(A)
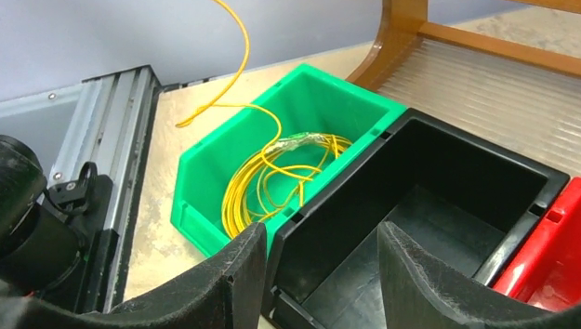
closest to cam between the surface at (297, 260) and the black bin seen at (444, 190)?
The surface at (297, 260).
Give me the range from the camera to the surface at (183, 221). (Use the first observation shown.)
34.4 centimetres.
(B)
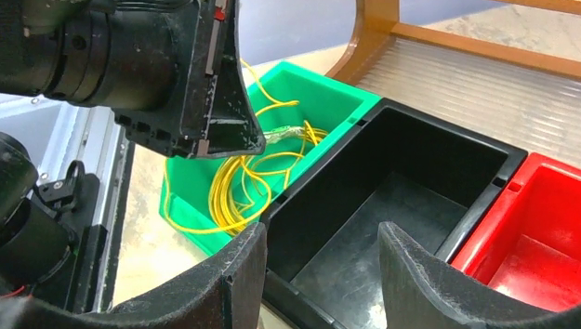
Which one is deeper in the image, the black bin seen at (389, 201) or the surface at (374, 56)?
The surface at (374, 56).
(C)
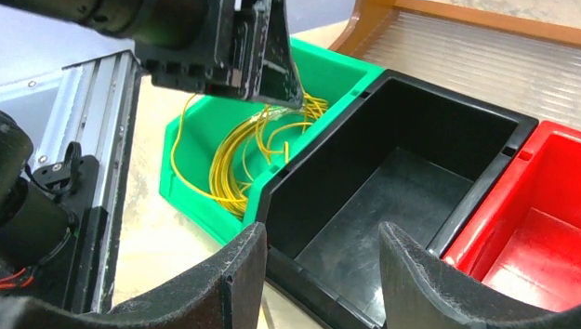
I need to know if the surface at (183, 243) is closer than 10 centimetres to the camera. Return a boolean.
False
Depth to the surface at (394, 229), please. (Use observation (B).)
12.9 centimetres.
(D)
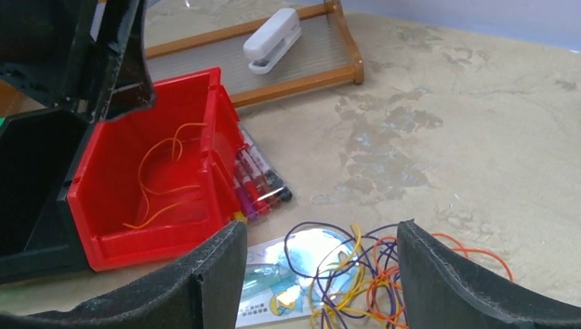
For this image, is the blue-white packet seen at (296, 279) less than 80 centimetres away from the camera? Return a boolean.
True
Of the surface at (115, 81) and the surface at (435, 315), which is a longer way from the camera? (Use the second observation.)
The surface at (115, 81).
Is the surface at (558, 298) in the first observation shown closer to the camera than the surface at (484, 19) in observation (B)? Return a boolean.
True
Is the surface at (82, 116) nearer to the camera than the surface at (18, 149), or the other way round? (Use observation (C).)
The surface at (18, 149).
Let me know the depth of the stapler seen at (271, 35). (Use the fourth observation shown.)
51.5 centimetres.
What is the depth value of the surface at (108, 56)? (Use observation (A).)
56.7 centimetres.
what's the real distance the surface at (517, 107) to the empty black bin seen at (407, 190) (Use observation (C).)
13.4 centimetres.
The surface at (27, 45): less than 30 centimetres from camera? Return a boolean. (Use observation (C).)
False
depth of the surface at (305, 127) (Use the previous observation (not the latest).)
40.0 centimetres.
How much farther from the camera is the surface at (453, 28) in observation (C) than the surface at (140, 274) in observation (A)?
8.0 centimetres.
